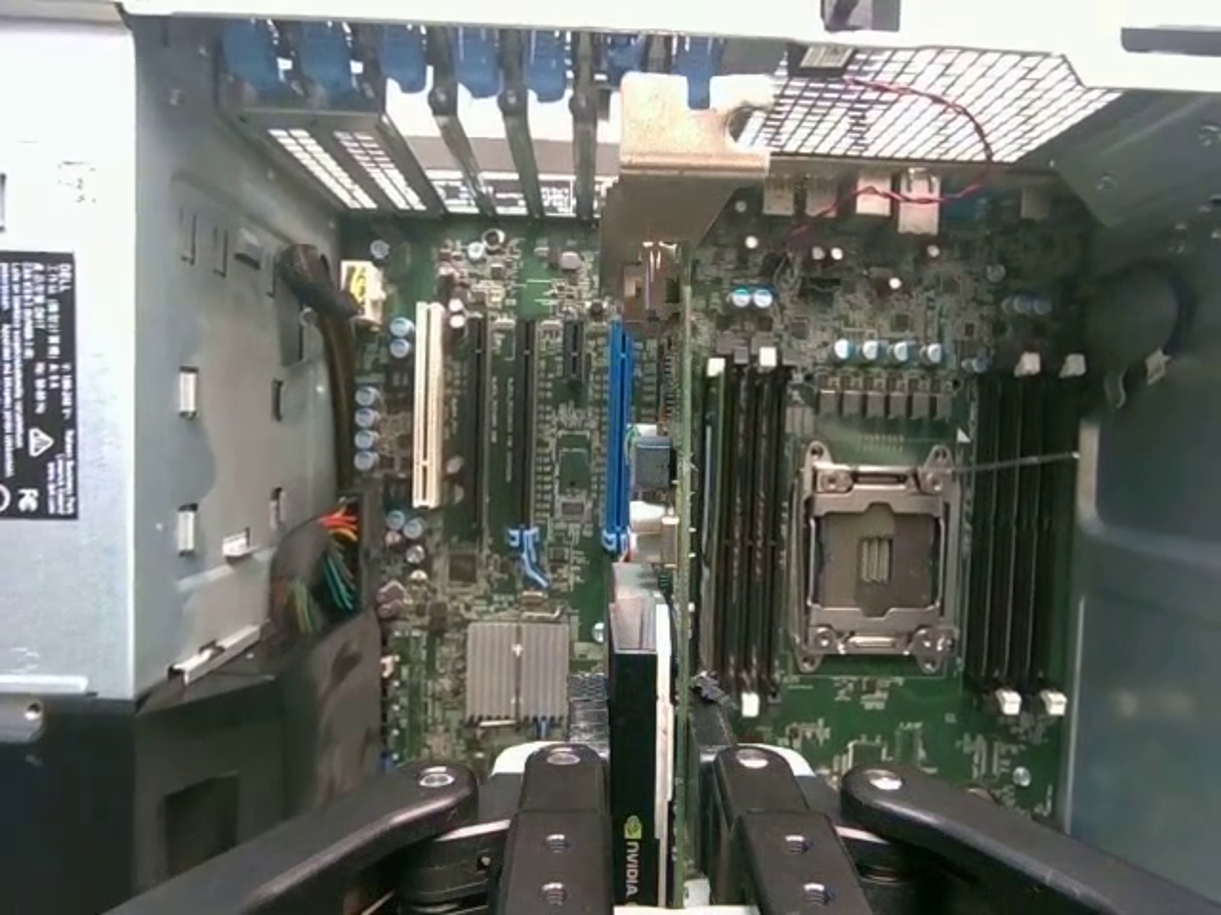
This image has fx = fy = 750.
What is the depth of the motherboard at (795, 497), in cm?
33.3
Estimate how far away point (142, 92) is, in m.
0.181
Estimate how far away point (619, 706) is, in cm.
12.6
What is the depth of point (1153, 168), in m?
0.246
